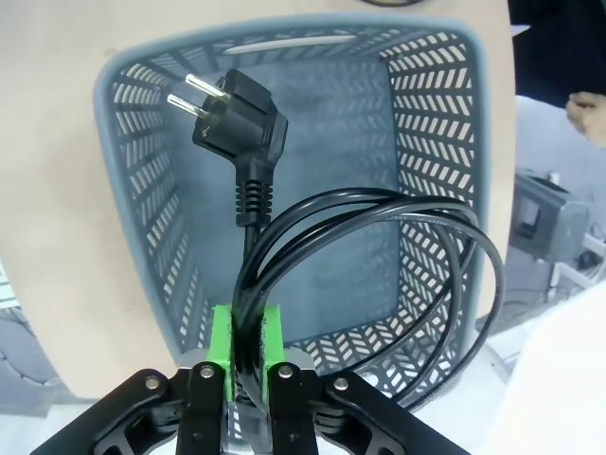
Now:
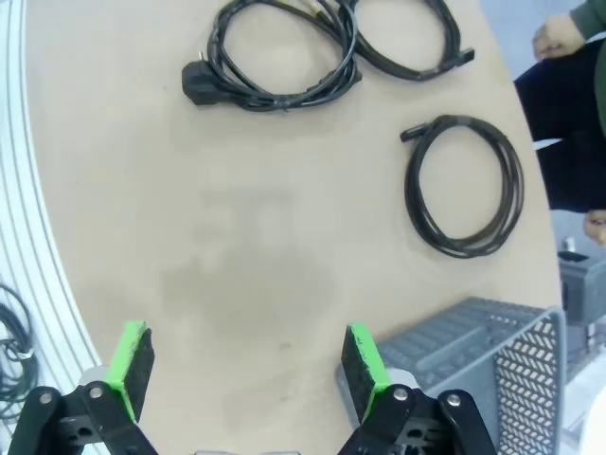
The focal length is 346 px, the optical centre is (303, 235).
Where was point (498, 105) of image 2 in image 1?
out of view
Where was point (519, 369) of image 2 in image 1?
[424, 165]
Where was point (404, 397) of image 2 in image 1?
on the gripper
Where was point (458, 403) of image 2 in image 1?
on the gripper
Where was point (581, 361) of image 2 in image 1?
[536, 308]
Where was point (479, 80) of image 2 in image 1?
out of view
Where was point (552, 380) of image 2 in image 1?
[467, 176]
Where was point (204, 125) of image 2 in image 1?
out of view
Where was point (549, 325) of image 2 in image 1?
[462, 69]
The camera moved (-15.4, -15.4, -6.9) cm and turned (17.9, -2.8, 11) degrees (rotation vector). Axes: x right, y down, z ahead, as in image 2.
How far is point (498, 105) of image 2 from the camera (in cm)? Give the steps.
Match in image 1: out of view, so can't triangulate
Depth by eye ≈ 38.5 cm
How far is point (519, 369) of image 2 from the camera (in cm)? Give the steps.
Match in image 1: (424, 165)
Lens distortion: too large to triangulate
Depth by eye ≈ 33.8 cm
